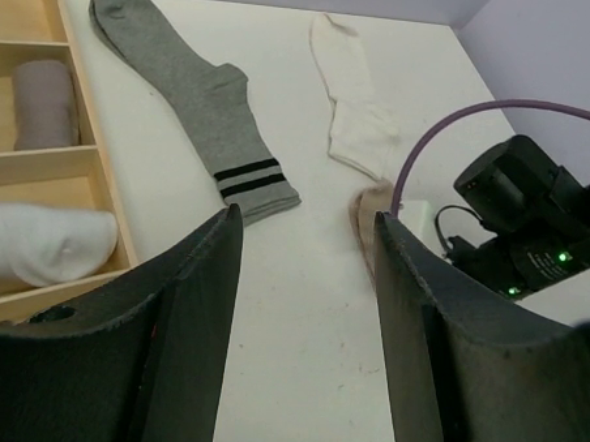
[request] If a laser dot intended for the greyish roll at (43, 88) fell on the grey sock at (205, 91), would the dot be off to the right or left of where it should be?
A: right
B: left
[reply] A
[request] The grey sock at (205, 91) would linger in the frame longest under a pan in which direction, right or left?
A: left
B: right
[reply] A
